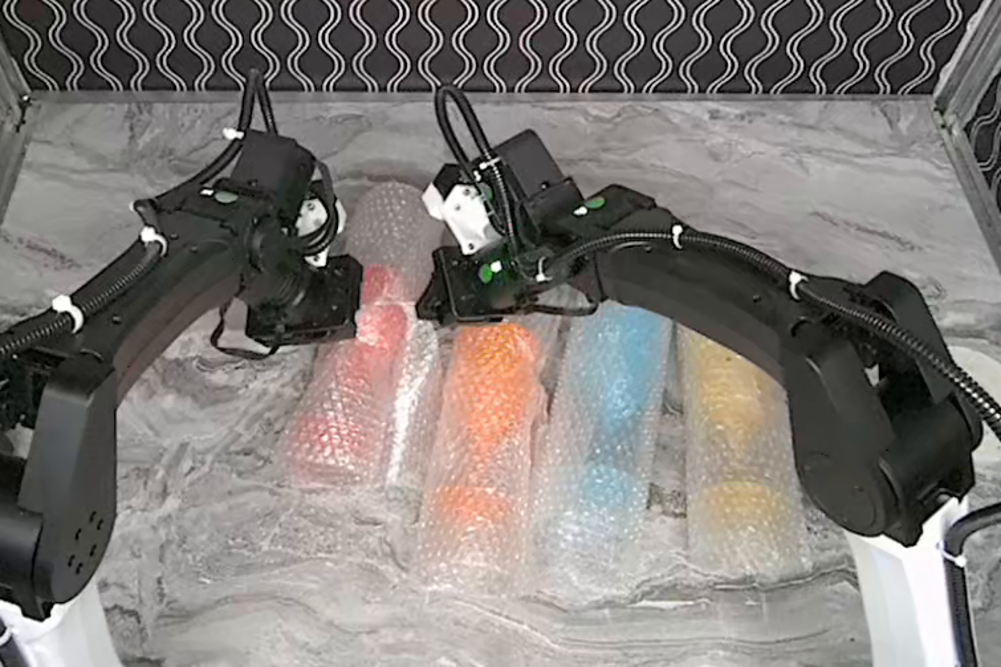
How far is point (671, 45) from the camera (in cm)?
121.1
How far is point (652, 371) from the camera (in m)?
0.915
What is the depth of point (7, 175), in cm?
117.5
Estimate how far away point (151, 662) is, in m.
0.826
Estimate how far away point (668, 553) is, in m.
0.884
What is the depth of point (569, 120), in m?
1.210
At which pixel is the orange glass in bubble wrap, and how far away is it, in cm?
(477, 525), 81.1 cm
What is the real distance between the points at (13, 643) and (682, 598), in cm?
55.6
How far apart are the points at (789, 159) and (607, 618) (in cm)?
58.9
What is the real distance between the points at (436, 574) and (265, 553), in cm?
15.5
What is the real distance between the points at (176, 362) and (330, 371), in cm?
19.5
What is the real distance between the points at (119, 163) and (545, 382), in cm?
57.4
